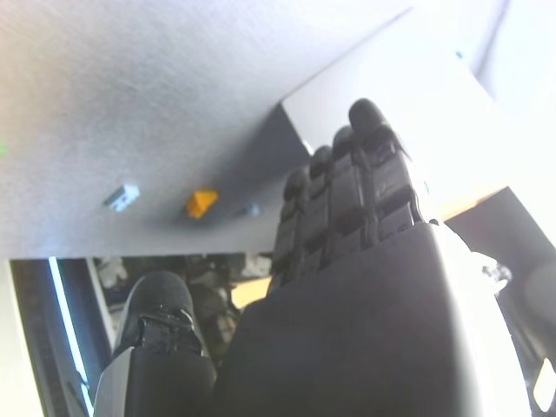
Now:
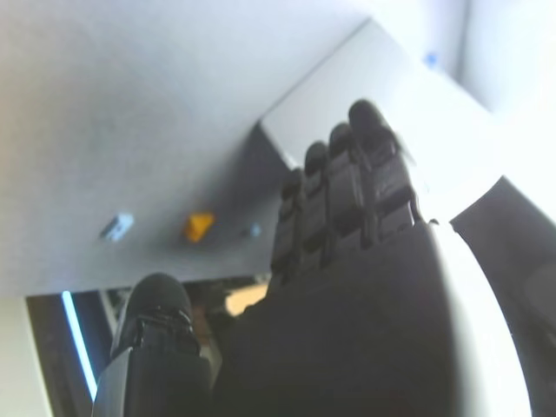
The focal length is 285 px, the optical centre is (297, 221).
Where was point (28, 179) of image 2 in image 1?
[35, 141]
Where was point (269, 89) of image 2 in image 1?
[298, 70]
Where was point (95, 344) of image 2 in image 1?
[80, 309]
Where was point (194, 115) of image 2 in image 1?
[218, 89]
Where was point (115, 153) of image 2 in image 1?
[131, 121]
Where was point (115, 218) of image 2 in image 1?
[120, 188]
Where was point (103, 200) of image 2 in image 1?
[111, 169]
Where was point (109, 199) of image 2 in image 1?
[117, 168]
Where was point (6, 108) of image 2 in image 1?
[22, 62]
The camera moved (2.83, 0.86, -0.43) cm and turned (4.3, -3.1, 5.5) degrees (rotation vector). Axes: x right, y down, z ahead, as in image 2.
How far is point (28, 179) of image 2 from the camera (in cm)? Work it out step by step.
In image 1: (35, 141)
Lens distortion: small
With the camera's turn undone = (35, 141) rotated by (-4.3, 3.1, -5.5) degrees = (61, 190)
Shift in x = 61 - 28 = 33 px
Pixels from centre = 61 - 297 = -236 px
Depth = (focal length * move right - pixels from centre * move ahead) / shift = (285 * 2.83 - (-236) * (-0.43)) / 33 = (806.55 - 101.48) / 33 = 705.07 / 33 = 21.4 cm
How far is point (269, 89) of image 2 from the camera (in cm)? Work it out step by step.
In image 1: (298, 70)
Lens distortion: small
With the camera's turn undone = (298, 70) rotated by (-4.3, 3.1, -5.5) degrees = (300, 96)
Shift in x = 300 - 269 = 31 px
Pixels from centre = 300 - 297 = 3 px
Depth = (focal length * move right - pixels from centre * move ahead) / shift = (285 * 2.83 - 3 * (-0.43)) / 31 = (806.55 - (-1.29)) / 31 = 807.84 / 31 = 26.1 cm
